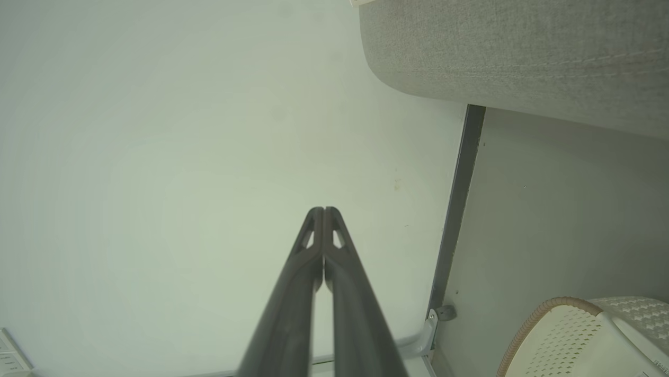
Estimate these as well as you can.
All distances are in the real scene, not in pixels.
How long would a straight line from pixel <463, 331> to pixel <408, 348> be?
234 mm
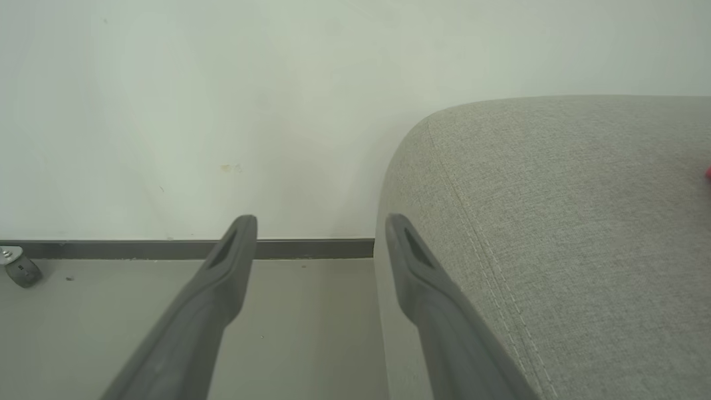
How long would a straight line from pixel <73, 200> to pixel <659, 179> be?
795 mm
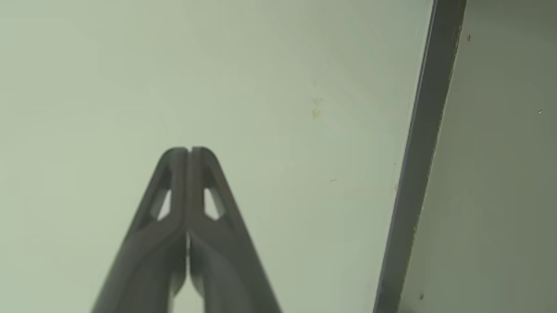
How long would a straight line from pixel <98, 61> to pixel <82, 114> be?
78 mm
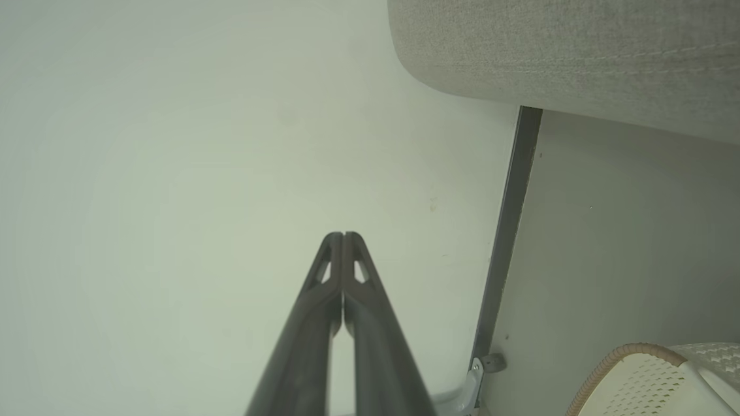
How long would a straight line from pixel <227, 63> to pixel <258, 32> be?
68 mm
